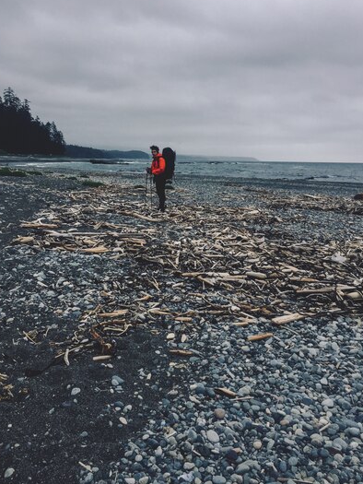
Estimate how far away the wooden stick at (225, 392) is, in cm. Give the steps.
Endpoints: (215, 388), (236, 396)
Physical size: about 34.5 cm
Size in pixels = sqrt((236 - 215)^2 + (396 - 388)^2) = 22 px
Focal length: about 340 px
Depth = focal length * physical size / size in pixels = 340 * 34.5 / 22 = 533.2 cm
